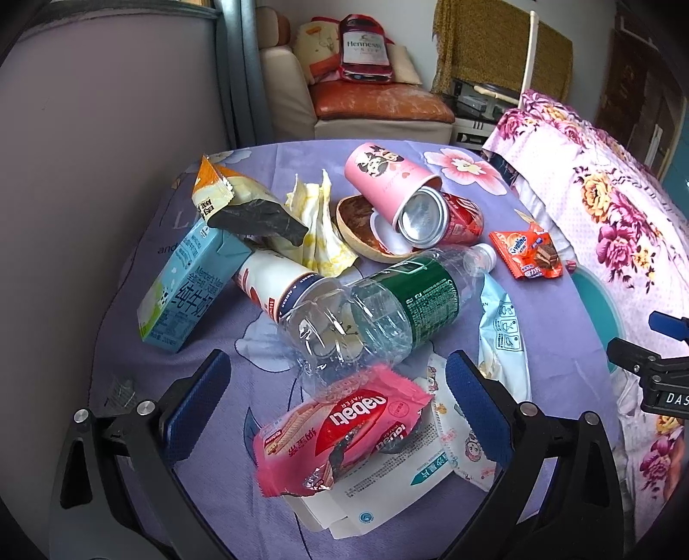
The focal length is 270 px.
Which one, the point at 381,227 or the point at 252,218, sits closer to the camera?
the point at 252,218

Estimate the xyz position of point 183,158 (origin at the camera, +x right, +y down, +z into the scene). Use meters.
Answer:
(-0.409, -0.324, 0.563)

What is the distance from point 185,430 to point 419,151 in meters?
0.500

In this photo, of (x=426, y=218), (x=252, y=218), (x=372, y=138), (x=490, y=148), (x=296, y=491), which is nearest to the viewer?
(x=296, y=491)

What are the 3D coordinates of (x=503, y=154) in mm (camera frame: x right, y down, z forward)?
(531, -403, 652)

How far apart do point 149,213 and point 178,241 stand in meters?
0.223

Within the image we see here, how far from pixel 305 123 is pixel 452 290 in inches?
39.92

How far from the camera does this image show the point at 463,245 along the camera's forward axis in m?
0.231

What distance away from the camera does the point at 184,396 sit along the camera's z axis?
0.232 feet

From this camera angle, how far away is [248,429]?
17.2 centimetres

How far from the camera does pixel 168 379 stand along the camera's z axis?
0.189 m

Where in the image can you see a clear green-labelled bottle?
(388, 310)

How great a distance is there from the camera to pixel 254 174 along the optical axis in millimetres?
379

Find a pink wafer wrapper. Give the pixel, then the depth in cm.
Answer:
(345, 427), 13.2 cm

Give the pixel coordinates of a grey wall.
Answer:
[86, 151]

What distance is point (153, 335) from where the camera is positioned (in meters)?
0.178

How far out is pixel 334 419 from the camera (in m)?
0.140

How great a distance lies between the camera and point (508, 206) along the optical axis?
33.5 cm

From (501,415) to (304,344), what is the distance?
103 mm

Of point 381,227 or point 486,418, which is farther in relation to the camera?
point 381,227

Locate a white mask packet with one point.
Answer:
[457, 427]
